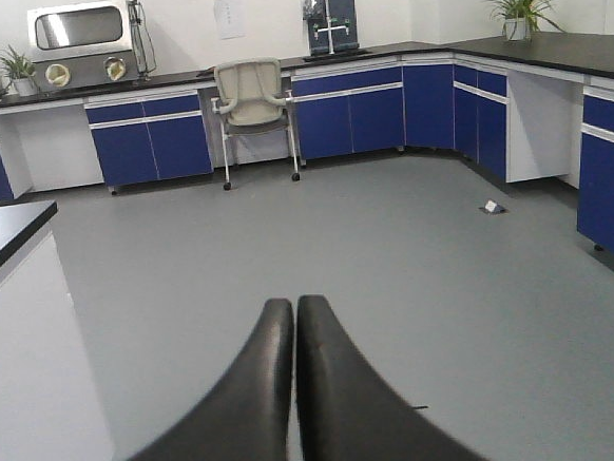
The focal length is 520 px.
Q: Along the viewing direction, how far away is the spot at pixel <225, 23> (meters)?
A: 4.06 meters.
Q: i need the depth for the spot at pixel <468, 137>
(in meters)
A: The depth is 3.37 meters.
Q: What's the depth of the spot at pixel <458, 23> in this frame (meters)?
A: Roughly 3.74 meters from the viewpoint.
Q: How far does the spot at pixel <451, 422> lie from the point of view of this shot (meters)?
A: The camera is 1.49 meters from the spot at pixel <451, 422>.
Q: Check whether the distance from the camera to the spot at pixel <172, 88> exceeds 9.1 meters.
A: no
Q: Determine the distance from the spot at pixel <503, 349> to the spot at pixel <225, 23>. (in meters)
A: ~3.34 meters
